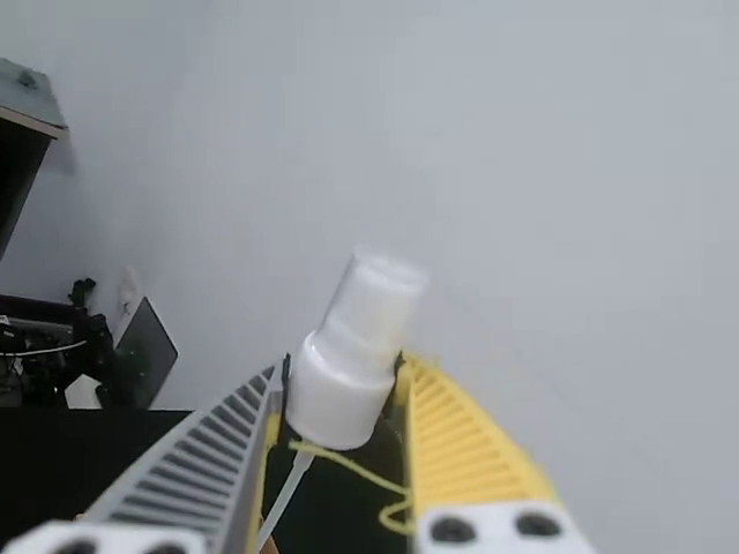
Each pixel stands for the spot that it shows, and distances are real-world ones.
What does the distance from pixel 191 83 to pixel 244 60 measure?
10.9 centimetres

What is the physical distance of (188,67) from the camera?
0.729 meters

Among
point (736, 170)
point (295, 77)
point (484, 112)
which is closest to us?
point (736, 170)

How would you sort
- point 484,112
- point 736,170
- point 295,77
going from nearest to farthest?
1. point 736,170
2. point 484,112
3. point 295,77

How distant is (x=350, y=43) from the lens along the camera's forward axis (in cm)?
55.7

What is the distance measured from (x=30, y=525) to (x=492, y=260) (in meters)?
0.434

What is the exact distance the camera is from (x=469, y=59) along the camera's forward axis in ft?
1.535

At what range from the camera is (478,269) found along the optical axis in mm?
454

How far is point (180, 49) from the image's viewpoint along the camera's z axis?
0.743m

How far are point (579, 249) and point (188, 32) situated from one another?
0.608 metres

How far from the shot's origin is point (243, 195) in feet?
2.130

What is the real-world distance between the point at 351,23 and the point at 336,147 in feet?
0.426

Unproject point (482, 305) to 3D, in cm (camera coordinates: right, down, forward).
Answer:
(10.8, 3.0, 45.1)

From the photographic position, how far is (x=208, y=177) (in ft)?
2.268

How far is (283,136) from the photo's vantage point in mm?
612

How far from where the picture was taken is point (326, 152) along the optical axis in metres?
0.572

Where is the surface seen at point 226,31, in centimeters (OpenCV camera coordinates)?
(-16.8, -30.9, 68.2)

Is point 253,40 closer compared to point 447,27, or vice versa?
point 447,27

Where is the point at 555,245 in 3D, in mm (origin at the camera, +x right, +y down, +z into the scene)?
(159, -20, 418)

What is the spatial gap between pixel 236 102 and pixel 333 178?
7.84 inches

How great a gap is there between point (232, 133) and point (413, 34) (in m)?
0.271

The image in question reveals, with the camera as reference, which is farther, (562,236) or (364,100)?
(364,100)

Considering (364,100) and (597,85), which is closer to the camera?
(597,85)
